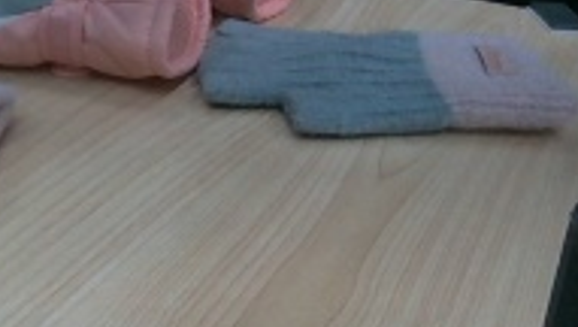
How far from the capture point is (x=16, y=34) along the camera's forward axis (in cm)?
28.1

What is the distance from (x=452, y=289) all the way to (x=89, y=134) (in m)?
0.146

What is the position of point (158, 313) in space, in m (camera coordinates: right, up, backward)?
(-0.036, -0.042, -0.177)

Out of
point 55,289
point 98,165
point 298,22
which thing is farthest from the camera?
point 298,22

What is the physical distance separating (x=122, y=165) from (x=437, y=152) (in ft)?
0.408

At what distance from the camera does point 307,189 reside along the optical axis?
0.242 metres

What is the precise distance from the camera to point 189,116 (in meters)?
0.279

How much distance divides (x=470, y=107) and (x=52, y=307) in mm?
192

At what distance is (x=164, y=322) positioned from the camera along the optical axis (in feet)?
0.573

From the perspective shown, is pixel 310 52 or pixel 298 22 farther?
pixel 298 22

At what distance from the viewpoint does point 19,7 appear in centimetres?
28.7

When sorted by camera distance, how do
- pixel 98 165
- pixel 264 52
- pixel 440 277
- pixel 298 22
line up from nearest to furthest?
pixel 440 277, pixel 98 165, pixel 264 52, pixel 298 22

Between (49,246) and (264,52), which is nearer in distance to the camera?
(49,246)

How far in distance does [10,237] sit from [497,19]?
0.329 meters

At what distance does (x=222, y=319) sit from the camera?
0.179 m

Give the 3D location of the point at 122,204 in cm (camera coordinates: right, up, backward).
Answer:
(-5.7, -1.4, -21.9)

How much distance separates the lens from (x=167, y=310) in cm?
17.8

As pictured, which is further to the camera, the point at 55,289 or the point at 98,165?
the point at 98,165

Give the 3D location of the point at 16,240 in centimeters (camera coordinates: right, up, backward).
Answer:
(-8.6, -2.4, -19.4)

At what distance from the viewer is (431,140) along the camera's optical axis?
0.285 metres

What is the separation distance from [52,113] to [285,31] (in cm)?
13.3

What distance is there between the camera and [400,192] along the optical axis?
247mm

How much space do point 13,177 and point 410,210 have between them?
141mm
